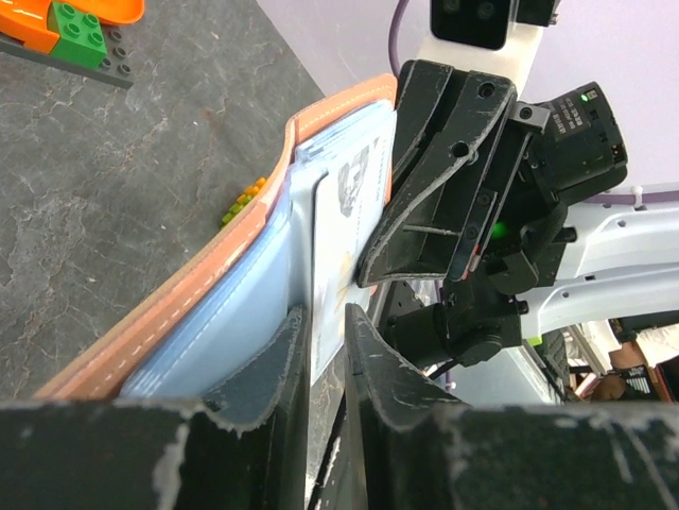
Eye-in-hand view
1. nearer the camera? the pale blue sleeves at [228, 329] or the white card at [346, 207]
The pale blue sleeves
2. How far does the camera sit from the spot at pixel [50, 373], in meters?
0.240 m
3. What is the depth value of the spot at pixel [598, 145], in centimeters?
27.2 cm
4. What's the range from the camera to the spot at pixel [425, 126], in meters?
0.217 m
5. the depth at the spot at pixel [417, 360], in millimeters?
486 mm
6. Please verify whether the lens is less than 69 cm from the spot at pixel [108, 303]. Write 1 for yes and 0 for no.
1
